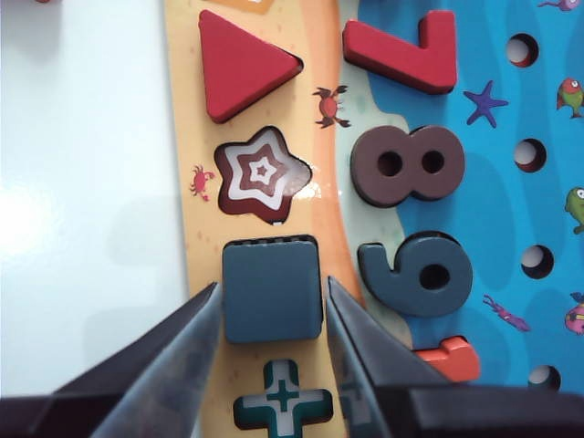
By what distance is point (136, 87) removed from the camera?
0.133 m

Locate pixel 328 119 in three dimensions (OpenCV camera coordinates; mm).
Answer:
(10, -31, 131)

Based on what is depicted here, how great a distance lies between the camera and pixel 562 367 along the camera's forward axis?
139mm

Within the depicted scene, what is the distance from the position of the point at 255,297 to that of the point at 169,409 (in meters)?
0.043

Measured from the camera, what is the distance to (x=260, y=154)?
0.132m

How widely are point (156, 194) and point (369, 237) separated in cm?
7.0

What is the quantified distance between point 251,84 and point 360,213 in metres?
0.052

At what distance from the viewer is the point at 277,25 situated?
130 millimetres

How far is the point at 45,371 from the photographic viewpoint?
0.129 meters

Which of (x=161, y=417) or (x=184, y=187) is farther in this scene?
(x=184, y=187)

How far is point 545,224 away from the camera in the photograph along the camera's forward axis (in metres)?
0.136

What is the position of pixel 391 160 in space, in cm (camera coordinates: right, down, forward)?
(3.0, -1.8, 13.0)

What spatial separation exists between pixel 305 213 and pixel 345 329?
1.96 inches

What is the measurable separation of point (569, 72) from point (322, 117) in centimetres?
8.2

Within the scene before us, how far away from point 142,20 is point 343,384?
0.402ft

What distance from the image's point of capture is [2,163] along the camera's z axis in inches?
4.89

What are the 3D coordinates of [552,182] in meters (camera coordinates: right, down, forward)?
(0.083, -0.011, 0.136)

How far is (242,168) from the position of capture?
0.132 metres

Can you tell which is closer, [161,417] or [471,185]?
[161,417]

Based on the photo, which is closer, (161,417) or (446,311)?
(161,417)

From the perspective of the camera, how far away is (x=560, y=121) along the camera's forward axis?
135 millimetres
